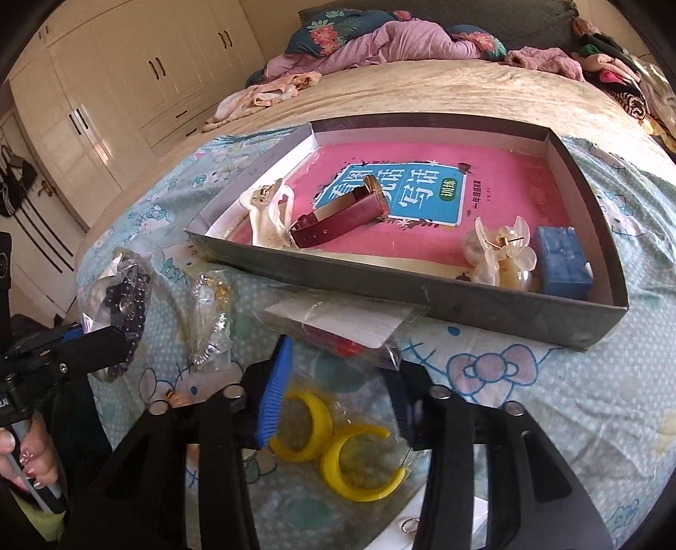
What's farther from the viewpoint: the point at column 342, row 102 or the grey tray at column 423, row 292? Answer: The point at column 342, row 102
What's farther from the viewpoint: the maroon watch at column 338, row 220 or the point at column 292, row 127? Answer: The point at column 292, row 127
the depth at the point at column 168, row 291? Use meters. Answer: 0.20 m
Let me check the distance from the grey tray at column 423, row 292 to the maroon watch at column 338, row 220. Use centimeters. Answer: 7 cm
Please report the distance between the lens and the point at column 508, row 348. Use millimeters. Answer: 104 mm
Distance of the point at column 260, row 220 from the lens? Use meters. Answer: 0.19 m
